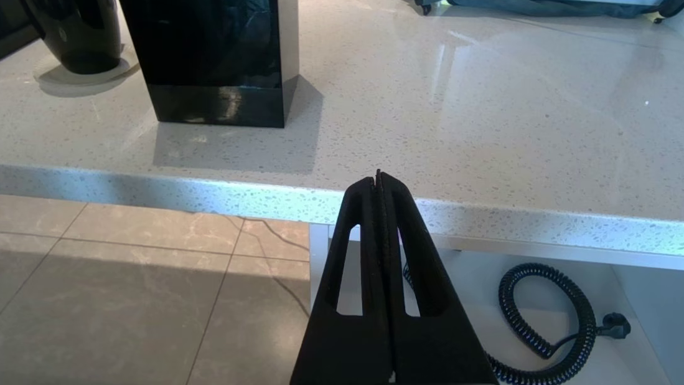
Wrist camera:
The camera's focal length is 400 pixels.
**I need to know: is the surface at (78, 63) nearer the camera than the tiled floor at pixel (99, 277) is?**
yes

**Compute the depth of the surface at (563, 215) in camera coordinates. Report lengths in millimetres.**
roughly 298 mm

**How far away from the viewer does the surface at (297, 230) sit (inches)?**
roughly 50.4 in

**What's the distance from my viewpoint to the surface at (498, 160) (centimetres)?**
roughly 34.1 cm

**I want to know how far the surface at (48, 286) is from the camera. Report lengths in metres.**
roughly 1.126 m

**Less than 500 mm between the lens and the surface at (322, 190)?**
yes

